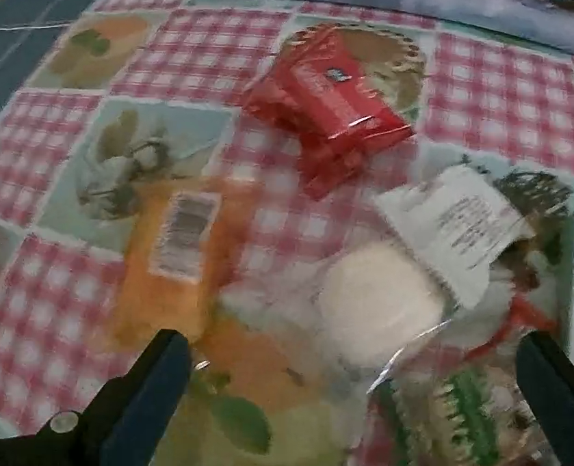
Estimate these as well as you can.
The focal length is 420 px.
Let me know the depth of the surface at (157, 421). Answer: 8.8 cm
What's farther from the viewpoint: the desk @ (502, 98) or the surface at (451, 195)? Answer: The desk @ (502, 98)
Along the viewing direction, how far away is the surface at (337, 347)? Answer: 17.3 cm
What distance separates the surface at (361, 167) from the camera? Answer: 24.6 cm
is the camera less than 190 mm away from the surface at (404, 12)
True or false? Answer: False
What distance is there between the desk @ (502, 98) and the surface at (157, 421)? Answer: 28.8 cm
